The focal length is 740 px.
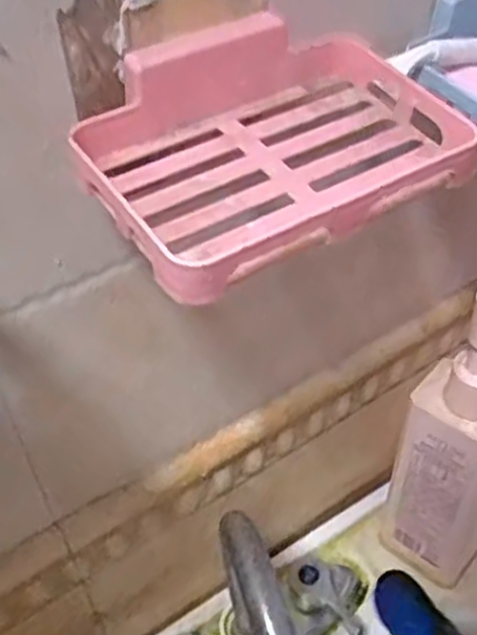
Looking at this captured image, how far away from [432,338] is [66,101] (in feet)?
1.124

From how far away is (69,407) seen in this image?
1.131ft

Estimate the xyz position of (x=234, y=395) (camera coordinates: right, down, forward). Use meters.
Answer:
(-0.002, 0.045, 0.423)

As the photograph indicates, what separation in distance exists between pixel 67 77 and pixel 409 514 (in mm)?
408

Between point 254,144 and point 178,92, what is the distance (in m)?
0.033

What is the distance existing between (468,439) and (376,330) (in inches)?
3.52

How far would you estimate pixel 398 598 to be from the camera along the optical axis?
1.494ft

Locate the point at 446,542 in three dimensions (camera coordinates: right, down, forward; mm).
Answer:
(149, 162, 519)

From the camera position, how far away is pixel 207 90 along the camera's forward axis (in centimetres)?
27.2

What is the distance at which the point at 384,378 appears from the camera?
1.683 ft

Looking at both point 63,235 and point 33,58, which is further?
point 63,235

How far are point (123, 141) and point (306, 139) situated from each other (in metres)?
0.066

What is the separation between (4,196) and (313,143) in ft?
0.362

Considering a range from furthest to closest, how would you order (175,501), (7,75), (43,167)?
(175,501), (43,167), (7,75)

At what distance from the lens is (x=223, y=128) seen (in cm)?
27.3

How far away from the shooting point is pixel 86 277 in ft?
0.985

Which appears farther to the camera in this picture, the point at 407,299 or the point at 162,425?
the point at 407,299

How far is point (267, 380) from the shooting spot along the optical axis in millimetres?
434

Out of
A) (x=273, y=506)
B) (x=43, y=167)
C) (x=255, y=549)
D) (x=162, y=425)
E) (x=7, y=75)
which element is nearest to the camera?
(x=7, y=75)

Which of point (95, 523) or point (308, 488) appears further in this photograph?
point (308, 488)

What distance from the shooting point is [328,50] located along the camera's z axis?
28.5 centimetres

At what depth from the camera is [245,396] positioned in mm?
430

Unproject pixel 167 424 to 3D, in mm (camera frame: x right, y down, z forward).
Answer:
(-38, 58, 399)
